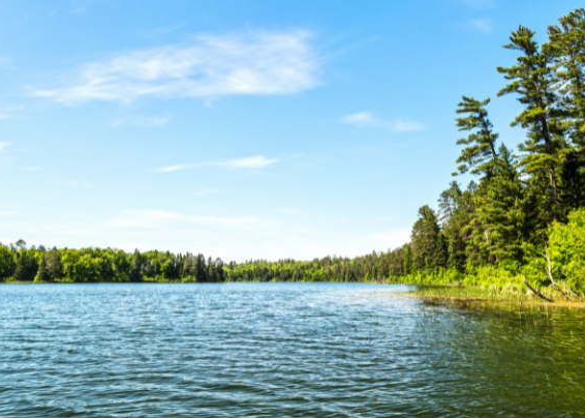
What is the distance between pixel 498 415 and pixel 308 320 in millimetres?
23504

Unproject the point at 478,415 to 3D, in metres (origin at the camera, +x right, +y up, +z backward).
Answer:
(4.58, -5.10, -10.92)

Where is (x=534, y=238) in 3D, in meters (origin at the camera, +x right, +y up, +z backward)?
(30.79, -3.73, -55.92)

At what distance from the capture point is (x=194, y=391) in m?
13.3

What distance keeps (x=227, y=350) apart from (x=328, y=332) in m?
7.88

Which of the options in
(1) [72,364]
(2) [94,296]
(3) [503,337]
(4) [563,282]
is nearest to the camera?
(1) [72,364]

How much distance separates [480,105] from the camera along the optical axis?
62120 millimetres

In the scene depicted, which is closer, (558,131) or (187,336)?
(187,336)

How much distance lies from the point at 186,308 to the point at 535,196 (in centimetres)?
4627

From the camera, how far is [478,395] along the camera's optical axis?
12.6 m

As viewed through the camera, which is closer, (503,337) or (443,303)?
(503,337)

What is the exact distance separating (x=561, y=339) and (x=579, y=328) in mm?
4852

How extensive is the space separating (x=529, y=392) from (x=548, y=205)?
49.2m

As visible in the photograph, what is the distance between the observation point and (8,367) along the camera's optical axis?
16854 mm

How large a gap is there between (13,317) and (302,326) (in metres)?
26.3

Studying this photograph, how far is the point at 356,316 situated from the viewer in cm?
3635

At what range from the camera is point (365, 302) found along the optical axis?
54537mm

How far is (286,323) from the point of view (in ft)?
104

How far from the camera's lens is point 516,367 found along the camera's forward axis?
51.2ft

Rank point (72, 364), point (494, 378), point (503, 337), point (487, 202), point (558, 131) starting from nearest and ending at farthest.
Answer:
point (494, 378), point (72, 364), point (503, 337), point (558, 131), point (487, 202)

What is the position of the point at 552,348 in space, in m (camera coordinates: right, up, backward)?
(11.21, -6.00, -19.09)

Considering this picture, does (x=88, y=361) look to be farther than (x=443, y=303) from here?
No

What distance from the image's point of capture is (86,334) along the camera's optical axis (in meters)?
25.9
